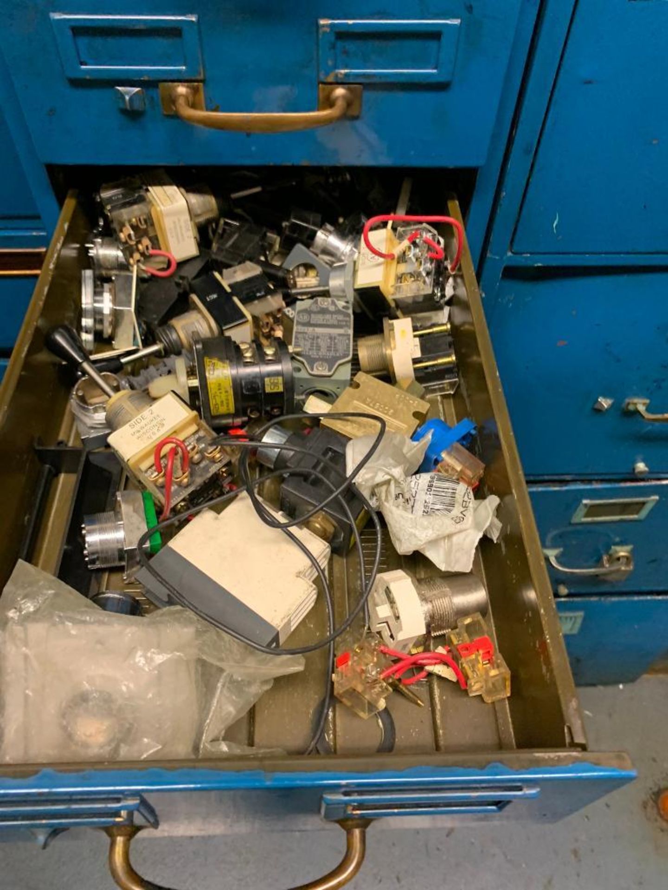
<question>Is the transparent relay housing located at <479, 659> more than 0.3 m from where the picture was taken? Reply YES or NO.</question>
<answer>YES.</answer>
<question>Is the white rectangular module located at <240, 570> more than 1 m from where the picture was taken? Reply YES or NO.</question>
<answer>NO.</answer>
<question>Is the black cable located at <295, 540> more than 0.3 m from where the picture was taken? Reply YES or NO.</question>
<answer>YES.</answer>
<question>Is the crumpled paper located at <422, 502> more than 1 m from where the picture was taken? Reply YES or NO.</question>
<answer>NO.</answer>
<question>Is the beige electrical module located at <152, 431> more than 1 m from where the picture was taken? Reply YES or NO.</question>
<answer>NO.</answer>
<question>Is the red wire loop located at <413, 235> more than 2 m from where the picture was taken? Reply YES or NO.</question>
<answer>NO.</answer>
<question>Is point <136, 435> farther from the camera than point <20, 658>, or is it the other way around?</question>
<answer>Point <136, 435>.</answer>
